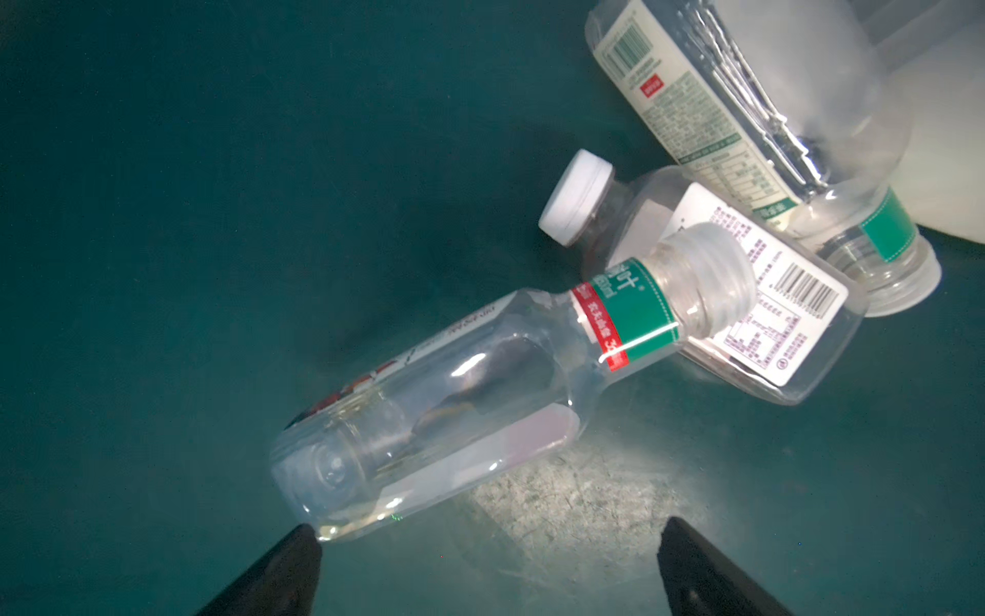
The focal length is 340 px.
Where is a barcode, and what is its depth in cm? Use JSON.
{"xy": [798, 285], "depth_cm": 16.2}
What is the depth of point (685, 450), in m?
0.214
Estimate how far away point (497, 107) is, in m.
0.190
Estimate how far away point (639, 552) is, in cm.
22.0
